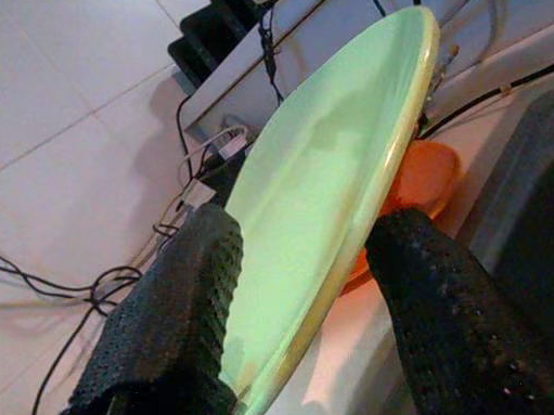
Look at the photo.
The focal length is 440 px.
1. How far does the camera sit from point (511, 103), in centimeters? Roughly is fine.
Point (511, 103) sits about 40cm away.
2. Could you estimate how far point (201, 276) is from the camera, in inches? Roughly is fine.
Around 3in.
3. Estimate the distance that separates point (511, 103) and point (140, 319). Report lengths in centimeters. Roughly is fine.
Roughly 42cm in a straight line.
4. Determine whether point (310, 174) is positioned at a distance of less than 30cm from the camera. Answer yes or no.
Yes.
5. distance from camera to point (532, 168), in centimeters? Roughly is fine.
I'd estimate 30cm.
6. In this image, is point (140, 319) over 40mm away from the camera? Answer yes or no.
Yes.
